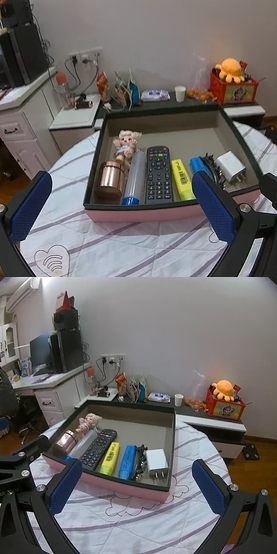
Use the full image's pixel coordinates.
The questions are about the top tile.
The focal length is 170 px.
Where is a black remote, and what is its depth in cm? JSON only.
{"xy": [159, 176], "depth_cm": 27.7}
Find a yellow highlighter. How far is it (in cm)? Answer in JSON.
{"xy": [182, 176], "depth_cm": 26.7}
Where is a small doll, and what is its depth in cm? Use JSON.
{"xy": [126, 143], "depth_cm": 32.1}
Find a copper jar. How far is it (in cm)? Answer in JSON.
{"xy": [110, 183], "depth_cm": 25.0}
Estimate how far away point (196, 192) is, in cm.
10.0
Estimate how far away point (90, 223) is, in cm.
23.7
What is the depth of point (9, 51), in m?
0.779
